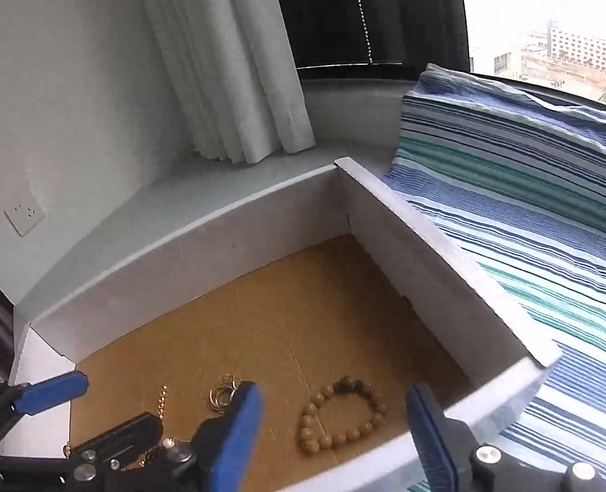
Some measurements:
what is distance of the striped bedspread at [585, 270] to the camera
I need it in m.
Around 0.294 m.
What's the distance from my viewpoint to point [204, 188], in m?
0.697 m, roughly.
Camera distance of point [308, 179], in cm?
About 38.3 cm.
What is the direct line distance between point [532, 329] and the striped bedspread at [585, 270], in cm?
Close to 23.2 cm.
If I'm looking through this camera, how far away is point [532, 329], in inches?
The camera is 6.6 in from point [532, 329].
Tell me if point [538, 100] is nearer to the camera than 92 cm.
yes
